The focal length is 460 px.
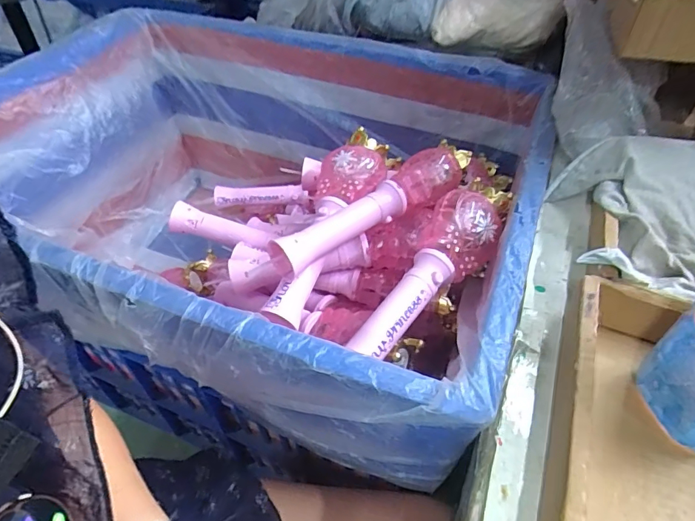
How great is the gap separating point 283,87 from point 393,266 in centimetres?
48.8

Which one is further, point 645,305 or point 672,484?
point 645,305

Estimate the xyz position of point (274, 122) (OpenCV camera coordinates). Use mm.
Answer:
(-152, -288, 966)

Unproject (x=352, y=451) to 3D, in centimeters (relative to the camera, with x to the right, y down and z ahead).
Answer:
(0.5, 18.1, 43.8)

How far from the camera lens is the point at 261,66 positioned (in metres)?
0.887

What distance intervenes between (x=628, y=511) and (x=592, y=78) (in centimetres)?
45.9

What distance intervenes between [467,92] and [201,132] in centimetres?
61.3

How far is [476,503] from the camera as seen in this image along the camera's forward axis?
0.314 m

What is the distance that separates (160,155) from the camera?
3.128 feet

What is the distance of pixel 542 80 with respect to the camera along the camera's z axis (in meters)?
0.698

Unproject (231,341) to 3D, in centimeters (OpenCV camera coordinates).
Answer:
(-9.5, 6.7, 38.1)

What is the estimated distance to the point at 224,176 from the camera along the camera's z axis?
1.128m

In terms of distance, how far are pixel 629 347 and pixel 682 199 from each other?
0.161 m

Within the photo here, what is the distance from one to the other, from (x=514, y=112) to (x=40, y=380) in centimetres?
74.6

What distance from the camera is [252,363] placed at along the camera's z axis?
37.2cm

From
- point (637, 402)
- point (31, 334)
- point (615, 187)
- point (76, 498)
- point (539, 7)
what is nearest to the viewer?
point (31, 334)

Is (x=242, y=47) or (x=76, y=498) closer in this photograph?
(x=76, y=498)

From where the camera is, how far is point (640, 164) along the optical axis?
0.452 metres

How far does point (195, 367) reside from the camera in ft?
1.320

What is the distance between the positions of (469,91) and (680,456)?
598 millimetres

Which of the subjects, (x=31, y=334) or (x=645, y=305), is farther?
(x=645, y=305)

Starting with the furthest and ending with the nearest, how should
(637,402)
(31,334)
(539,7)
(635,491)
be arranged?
(539,7) → (637,402) → (635,491) → (31,334)

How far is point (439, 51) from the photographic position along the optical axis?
789 mm
